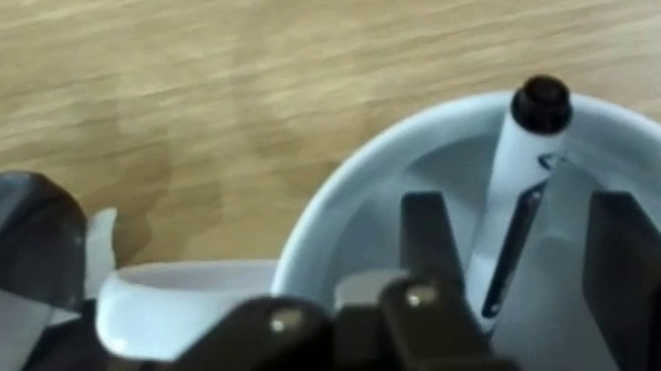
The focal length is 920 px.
Could you figure out which of the black sharpie at (509, 199) and the spot at pixel (514, 331) is farther away?
the spot at pixel (514, 331)
Is the spot at pixel (329, 295) nearer to the camera than the spot at pixel (430, 38), or the other way round?
the spot at pixel (329, 295)
Quick one: depth of the spot at pixel (585, 329)?
~22.0 cm
Given the spot at pixel (142, 88) and the spot at pixel (161, 307), return the one closer to the camera.
the spot at pixel (161, 307)
Let me know the depth of the spot at pixel (37, 113).
~24.8 cm
Kindly provide the distance between the black sharpie at (509, 199) and the spot at pixel (329, 295).
~4.1 cm
I'd like to know the distance between the spot at pixel (585, 329) and the spot at pixel (142, 88).
~12.9 cm
